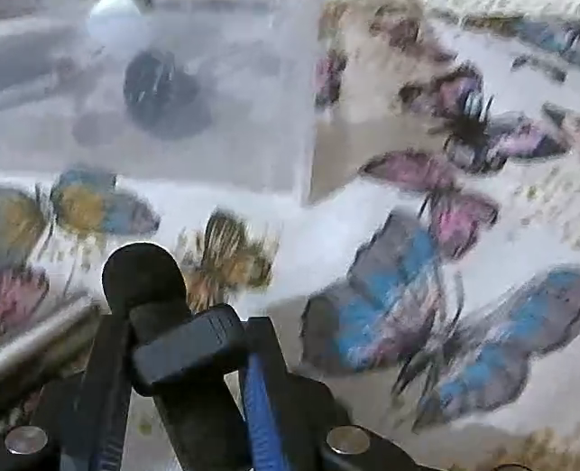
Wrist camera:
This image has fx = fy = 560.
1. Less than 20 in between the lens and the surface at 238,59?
yes
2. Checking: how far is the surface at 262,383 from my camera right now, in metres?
0.096 m
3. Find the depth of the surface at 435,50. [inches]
11.6 in
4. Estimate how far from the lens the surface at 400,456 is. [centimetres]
8.0 cm
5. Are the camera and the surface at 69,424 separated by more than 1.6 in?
yes
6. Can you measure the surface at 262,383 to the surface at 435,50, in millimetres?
251 mm
